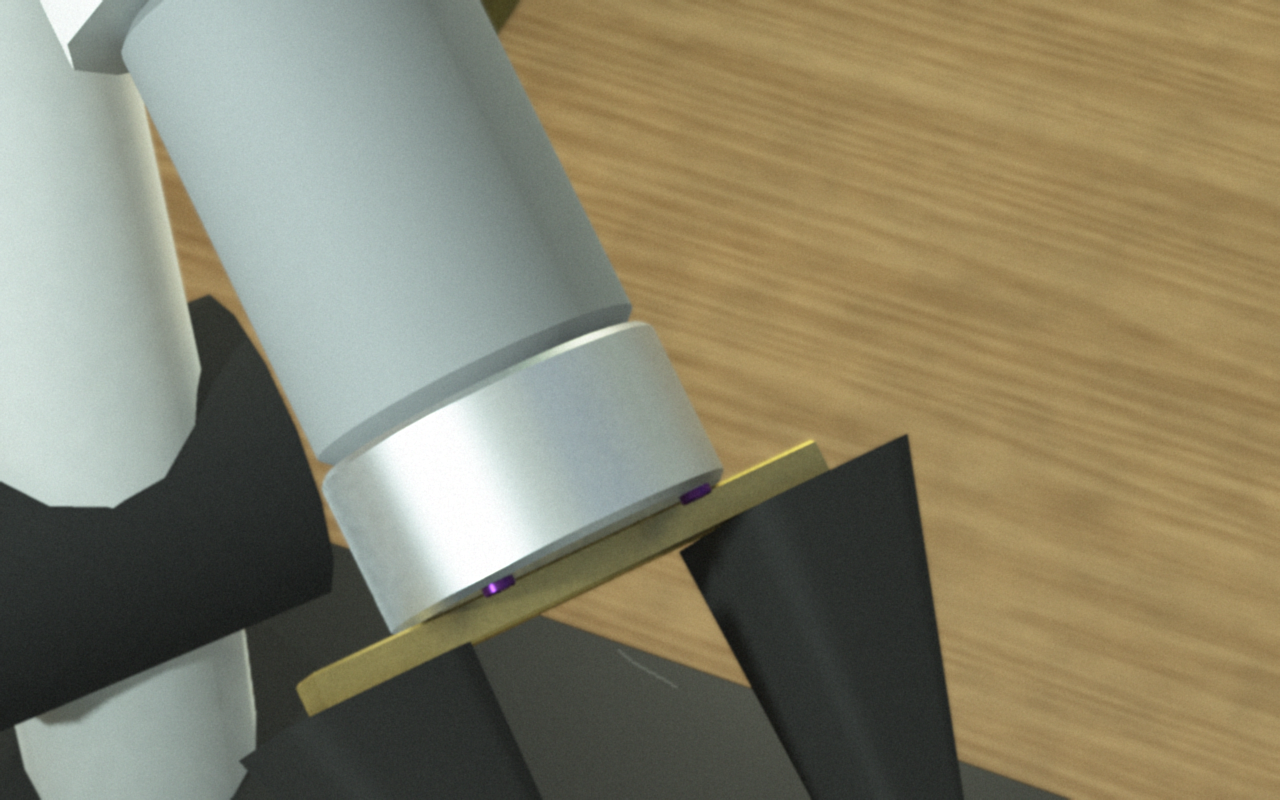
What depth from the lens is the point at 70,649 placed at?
2.582ft

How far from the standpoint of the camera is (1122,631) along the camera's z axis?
6.564 feet

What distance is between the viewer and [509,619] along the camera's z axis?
45.2 centimetres

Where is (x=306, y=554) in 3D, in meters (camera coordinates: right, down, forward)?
(-0.087, 0.040, 0.810)

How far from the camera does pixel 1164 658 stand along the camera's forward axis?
1987 millimetres

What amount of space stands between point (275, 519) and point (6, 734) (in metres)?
0.16

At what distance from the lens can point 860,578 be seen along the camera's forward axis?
460mm

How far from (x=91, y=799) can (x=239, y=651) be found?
0.199 ft

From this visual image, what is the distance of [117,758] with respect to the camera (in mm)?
852

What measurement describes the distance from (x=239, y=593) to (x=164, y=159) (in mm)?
1500

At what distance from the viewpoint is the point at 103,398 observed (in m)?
0.76

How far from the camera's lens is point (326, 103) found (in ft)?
1.45

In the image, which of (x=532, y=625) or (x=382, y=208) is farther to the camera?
(x=532, y=625)

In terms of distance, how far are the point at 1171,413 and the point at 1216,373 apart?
0.05 meters

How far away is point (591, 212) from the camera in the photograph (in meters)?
2.24

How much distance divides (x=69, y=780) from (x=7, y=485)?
123 mm

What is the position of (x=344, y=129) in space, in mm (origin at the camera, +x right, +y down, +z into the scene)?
(-42, -39, 442)

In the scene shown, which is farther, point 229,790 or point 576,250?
point 229,790

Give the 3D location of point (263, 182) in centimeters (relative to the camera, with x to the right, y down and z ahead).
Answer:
(-5.4, -3.1, 44.6)

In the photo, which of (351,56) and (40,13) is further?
(40,13)

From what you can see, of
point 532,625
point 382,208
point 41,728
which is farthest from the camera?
point 532,625

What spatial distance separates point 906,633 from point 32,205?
32.7cm

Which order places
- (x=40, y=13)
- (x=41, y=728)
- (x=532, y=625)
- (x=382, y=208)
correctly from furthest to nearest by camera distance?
(x=532, y=625)
(x=41, y=728)
(x=40, y=13)
(x=382, y=208)
